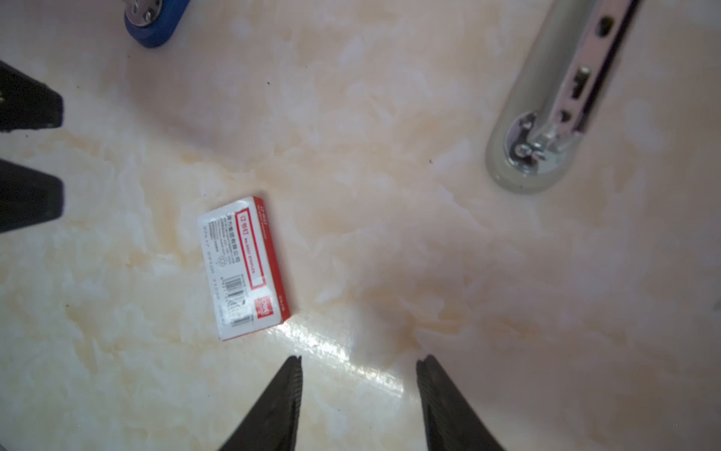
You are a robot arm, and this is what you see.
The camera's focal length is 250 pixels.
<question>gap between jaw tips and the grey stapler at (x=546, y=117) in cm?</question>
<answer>approx 11.8 centimeters</answer>
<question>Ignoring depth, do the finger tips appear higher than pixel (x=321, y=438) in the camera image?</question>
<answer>yes</answer>
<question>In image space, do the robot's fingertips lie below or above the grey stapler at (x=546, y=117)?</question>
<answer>below</answer>
